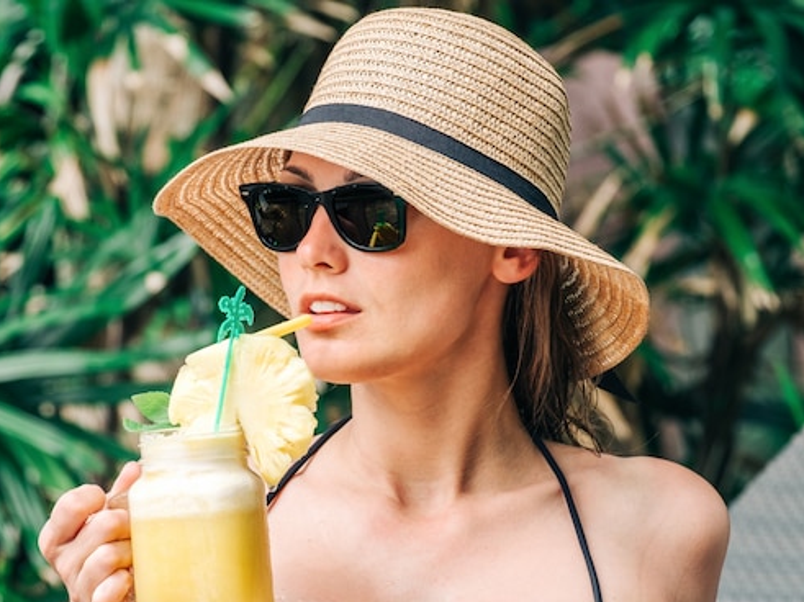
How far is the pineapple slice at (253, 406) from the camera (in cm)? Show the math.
Edges: (186, 357), (313, 440)
Physical size ≈ 9.6 cm
Size in the image = √((313 − 186)² + (440 − 357)²) = 152 px
Focal length ≈ 2440 px
Depth = focal length × physical size ÷ size in the image = 2440 × 9.6 ÷ 152 = 154.1 cm
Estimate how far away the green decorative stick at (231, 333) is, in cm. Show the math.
Edges: (224, 295), (219, 431)
Physical size ≈ 8.6 cm
Size in the image = √((224 − 219)² + (431 − 295)²) = 136 px
Depth = focal length × physical size ÷ size in the image = 2440 × 8.6 ÷ 136 = 154.3 cm
